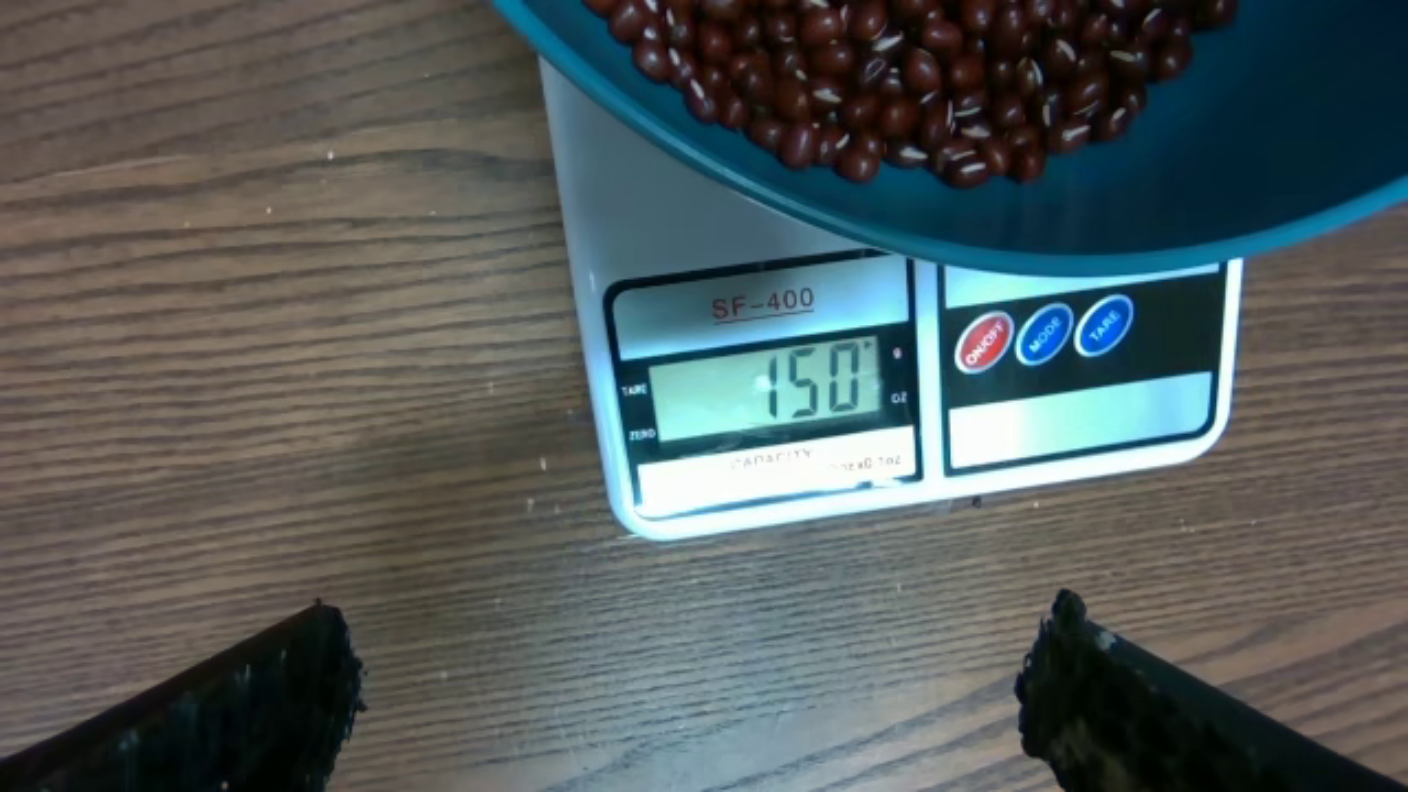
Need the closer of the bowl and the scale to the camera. The bowl.
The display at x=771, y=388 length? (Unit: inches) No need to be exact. Roughly 2 inches.
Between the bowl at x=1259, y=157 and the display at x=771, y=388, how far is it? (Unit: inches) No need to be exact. Roughly 4 inches.
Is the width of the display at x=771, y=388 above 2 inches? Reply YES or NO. NO.
